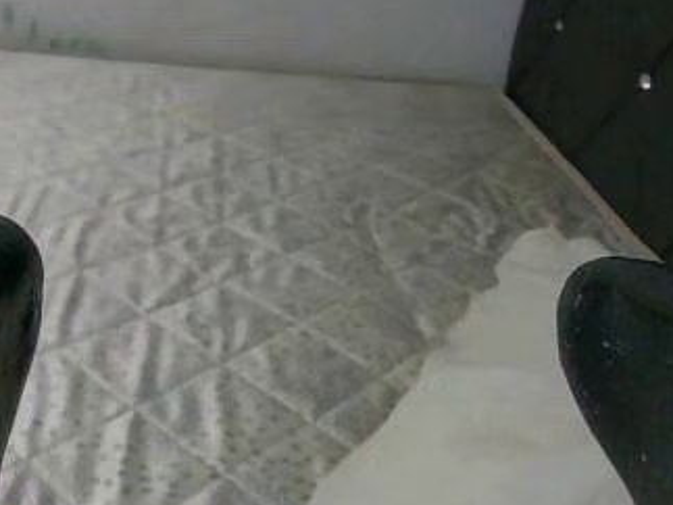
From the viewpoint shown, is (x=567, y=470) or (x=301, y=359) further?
(x=301, y=359)

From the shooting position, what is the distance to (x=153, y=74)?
1.346 m

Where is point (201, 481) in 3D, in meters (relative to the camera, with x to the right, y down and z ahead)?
(-0.099, 0.165, 0.609)

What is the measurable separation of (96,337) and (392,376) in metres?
0.263

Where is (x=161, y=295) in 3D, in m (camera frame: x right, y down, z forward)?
(-0.170, 0.041, 0.805)

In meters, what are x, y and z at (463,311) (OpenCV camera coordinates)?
(0.126, 0.059, 0.867)

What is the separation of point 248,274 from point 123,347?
0.176 metres

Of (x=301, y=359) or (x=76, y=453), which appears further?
(x=301, y=359)

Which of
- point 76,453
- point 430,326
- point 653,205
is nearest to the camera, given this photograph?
point 76,453

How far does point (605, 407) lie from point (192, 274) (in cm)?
76.7

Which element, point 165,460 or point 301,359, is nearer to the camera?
point 165,460

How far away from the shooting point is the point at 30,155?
1.023 metres

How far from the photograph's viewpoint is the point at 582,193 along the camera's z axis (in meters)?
1.159

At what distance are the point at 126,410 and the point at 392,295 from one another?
319mm

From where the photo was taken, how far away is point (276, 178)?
3.502ft

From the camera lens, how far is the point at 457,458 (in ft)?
1.537

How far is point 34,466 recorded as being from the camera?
1.941 ft

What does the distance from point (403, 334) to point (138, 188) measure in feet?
1.242

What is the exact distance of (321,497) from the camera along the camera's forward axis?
0.478 metres

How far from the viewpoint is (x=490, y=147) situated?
1258mm

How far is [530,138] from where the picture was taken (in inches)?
51.65

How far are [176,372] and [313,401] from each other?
119mm

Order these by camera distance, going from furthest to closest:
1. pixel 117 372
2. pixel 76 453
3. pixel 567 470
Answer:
pixel 117 372 → pixel 76 453 → pixel 567 470
